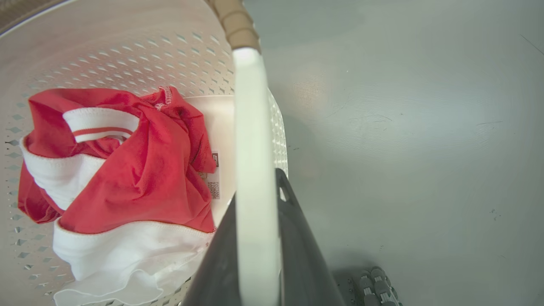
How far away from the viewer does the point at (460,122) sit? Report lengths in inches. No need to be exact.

About 13 inches.

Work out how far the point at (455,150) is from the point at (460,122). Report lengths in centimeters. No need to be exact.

About 4 centimeters.

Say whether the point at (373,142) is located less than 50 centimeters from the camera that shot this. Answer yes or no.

Yes.

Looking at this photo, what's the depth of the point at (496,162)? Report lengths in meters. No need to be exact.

About 0.31 meters.

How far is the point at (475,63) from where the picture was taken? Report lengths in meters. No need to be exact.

About 0.31 meters.

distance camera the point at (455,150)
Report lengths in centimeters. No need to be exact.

About 32 centimeters.

